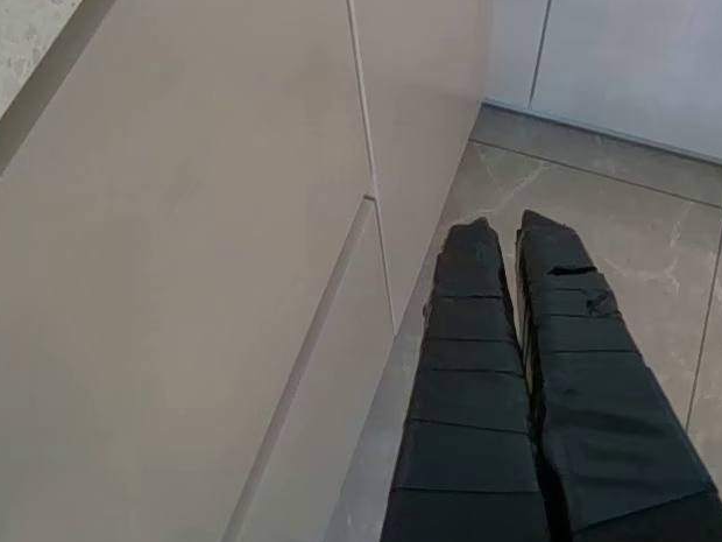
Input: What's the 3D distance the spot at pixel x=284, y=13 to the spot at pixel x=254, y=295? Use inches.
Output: 5.0
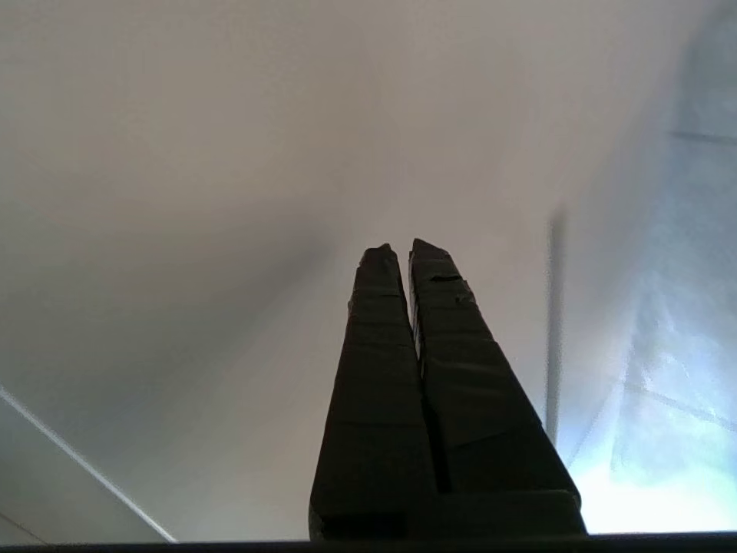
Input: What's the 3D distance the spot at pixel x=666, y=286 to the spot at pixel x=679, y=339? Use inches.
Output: 4.5
